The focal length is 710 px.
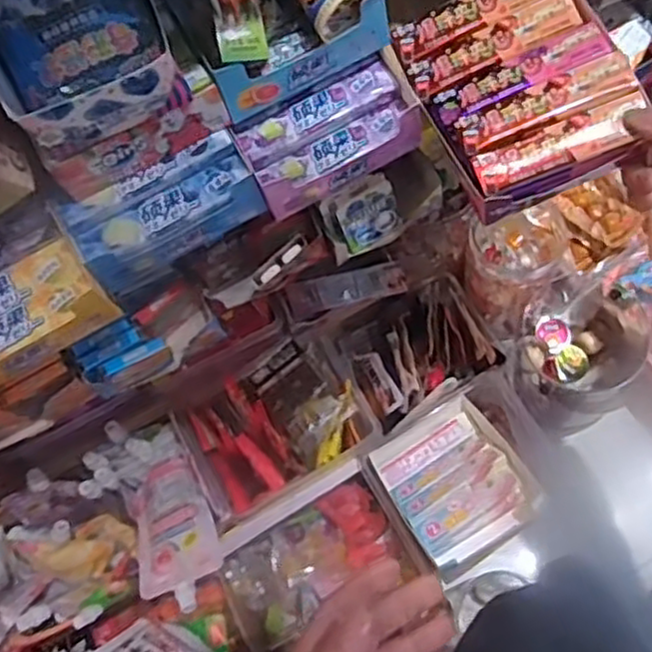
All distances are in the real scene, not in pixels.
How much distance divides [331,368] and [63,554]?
0.352 meters

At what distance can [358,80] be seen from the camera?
531 millimetres

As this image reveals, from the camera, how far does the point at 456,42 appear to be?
0.495 metres

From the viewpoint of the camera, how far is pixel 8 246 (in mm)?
530

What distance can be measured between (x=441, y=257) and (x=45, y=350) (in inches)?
20.41

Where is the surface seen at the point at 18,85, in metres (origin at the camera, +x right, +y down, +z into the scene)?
(-0.191, -0.151, 0.461)

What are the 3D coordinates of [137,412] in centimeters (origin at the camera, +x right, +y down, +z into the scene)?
(-20.9, 9.6, 83.7)

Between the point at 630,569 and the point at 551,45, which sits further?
the point at 630,569

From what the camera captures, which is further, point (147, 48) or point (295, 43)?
point (295, 43)

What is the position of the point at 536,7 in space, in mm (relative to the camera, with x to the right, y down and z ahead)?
(148, -225, 480)

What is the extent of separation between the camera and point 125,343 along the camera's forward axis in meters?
0.599

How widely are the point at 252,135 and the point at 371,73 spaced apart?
0.104m

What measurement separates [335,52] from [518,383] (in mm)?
521

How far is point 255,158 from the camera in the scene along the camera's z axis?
52.1cm

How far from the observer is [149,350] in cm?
59.7

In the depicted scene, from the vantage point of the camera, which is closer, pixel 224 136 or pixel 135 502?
pixel 224 136

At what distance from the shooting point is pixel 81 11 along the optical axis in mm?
444

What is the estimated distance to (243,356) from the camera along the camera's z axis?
33.05 inches

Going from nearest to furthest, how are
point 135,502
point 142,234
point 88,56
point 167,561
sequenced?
point 88,56 → point 142,234 → point 167,561 → point 135,502

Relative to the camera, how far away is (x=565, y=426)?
0.879 metres

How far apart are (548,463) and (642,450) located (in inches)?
5.26

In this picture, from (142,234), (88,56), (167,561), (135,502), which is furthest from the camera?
(135,502)

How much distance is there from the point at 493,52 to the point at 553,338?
53.3cm
